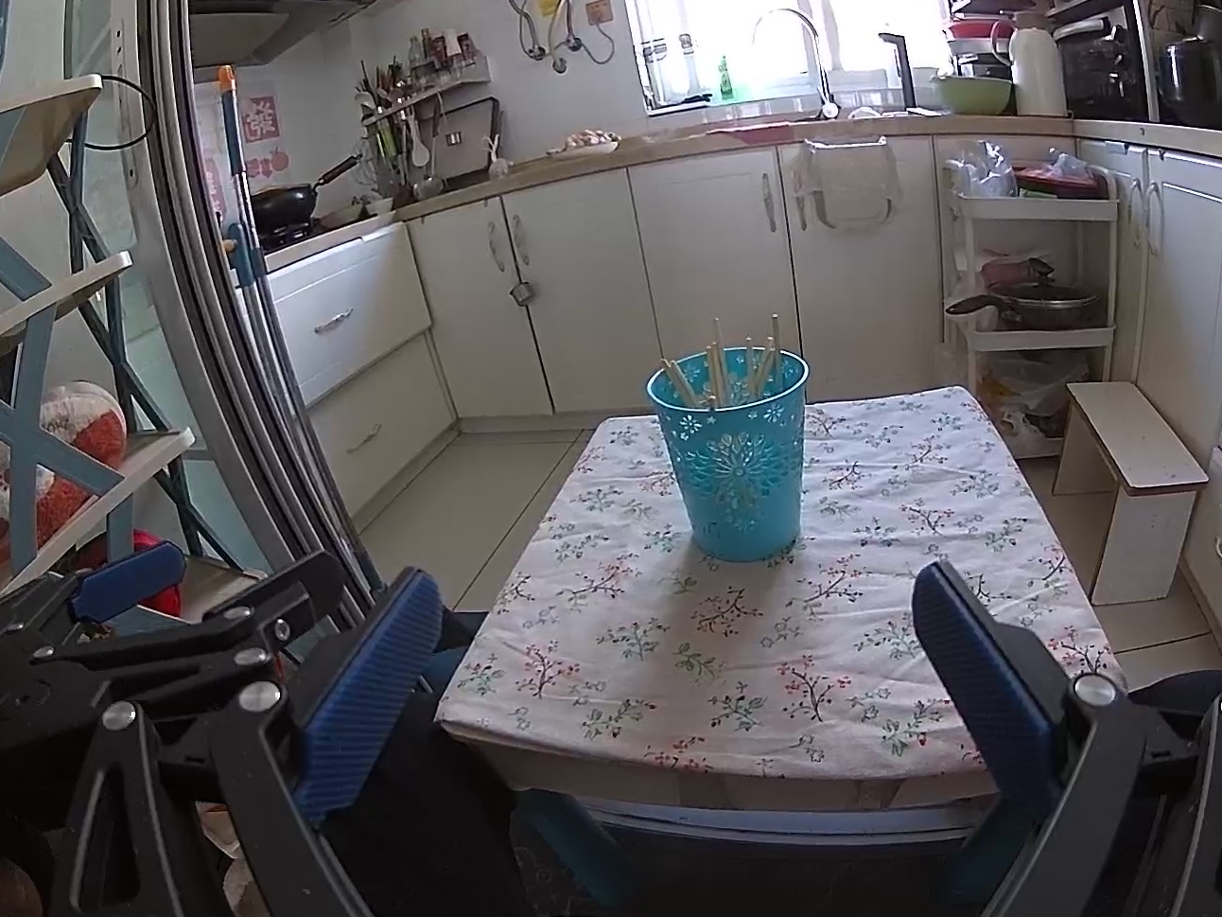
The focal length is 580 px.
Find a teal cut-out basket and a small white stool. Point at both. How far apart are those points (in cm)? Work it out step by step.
Teal cut-out basket: at (738, 457), depth: about 44.9 cm
Small white stool: at (1116, 445), depth: about 78.1 cm
Gap in the image plane: about 69.8 cm
Depth gap = 78.1 - 44.9 = 33.2 cm
Distance = sqrt(gap in the image plane^2 + depth gap^2) = sqrt(69.8^2 + 33.2^2) = 77.3 cm
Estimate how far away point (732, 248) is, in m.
1.386
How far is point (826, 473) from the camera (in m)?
0.601
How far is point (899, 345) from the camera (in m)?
1.393
